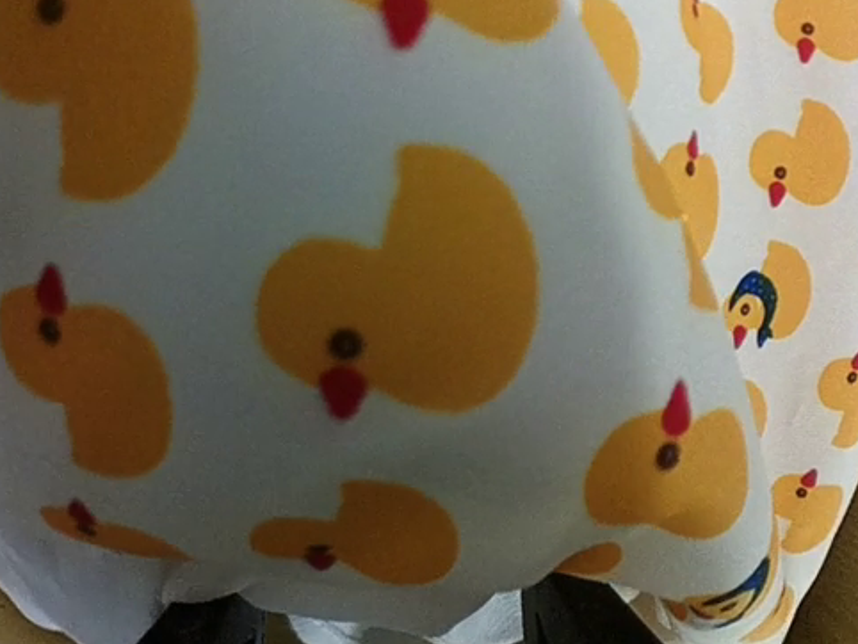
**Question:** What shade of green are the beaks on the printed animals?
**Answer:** They aren't green; they're red.

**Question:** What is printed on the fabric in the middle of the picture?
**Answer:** A yellow-orange duck

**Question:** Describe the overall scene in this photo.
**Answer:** White fabric printed with yellow-orange ducks with red beaks fills most of the view, with one part close to the camera and another part behind it on the right. At least one duck wears a dark blue head covering. Dark gripper tips show at the bottom edge, and a brownish surface peeks out at the lower corners.

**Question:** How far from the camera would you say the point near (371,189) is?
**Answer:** Somewhere near 5.8 centimeters.

